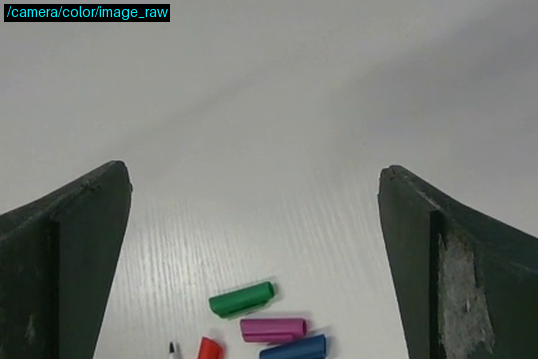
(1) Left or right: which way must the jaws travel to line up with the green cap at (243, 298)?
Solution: It's left for the green cap at (243, 298).
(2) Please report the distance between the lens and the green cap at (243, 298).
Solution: Looks like 315 mm.
